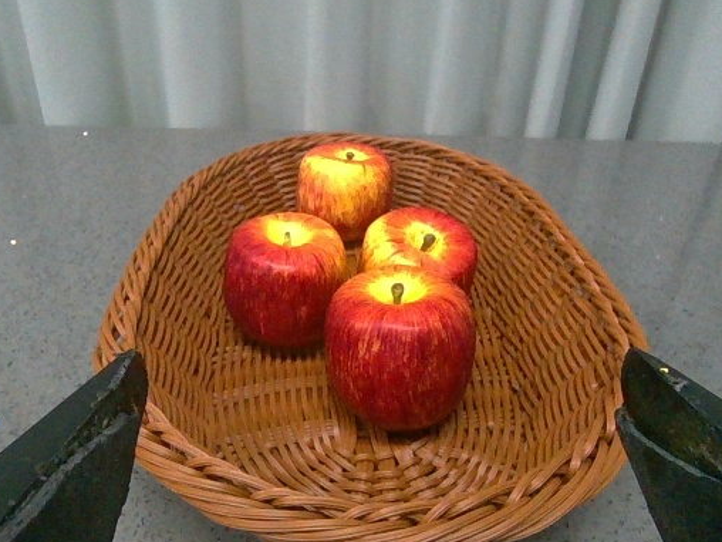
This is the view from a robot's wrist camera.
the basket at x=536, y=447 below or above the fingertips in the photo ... below
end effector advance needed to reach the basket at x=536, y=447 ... 9.2cm
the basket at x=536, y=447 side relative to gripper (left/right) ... right
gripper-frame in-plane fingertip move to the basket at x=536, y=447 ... right 8.5cm / down 13.3cm
